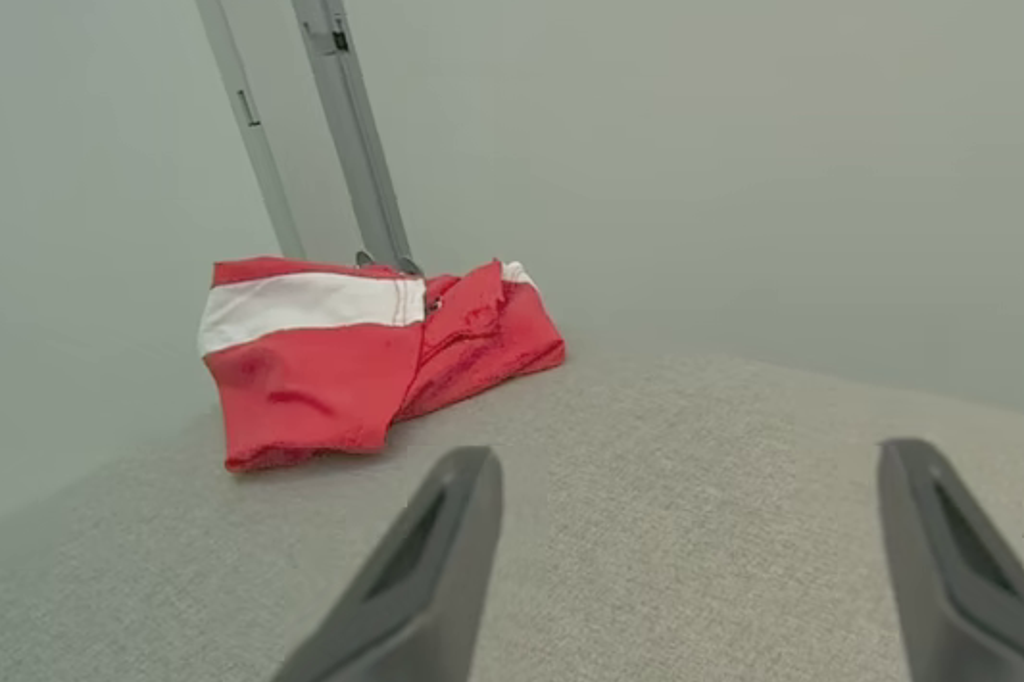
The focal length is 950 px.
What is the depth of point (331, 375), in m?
0.486
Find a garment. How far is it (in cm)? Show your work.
Position in the image: (341, 348)
Edges: (210, 371), (546, 315)
Apparent size = √((546 − 210)² + (371 − 315)²) = 341 px
Actual size ≈ 19.3 cm
Depth = focal length × actual size / apparent size = 950 × 19.3 / 341 = 53.8 cm
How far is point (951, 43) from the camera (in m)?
0.654
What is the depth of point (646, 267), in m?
0.912
